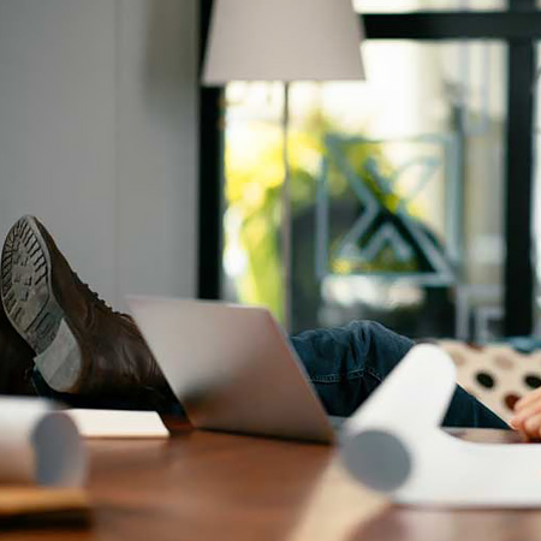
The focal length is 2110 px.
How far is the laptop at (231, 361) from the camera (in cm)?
300.1
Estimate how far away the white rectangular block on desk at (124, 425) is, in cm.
310.1
